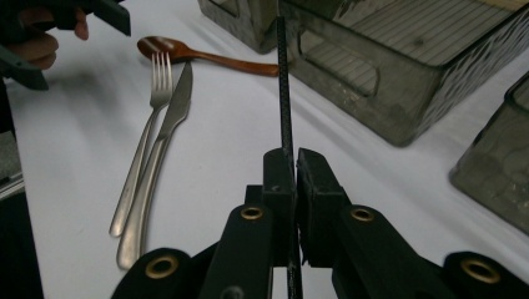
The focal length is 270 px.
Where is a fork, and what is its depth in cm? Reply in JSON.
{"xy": [162, 75], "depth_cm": 30.6}
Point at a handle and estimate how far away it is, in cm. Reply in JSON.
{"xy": [132, 237], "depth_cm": 19.4}
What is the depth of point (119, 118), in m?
0.277
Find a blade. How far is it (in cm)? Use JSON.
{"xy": [181, 100], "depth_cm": 27.6}
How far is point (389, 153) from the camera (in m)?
0.206
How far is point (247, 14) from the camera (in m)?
0.279
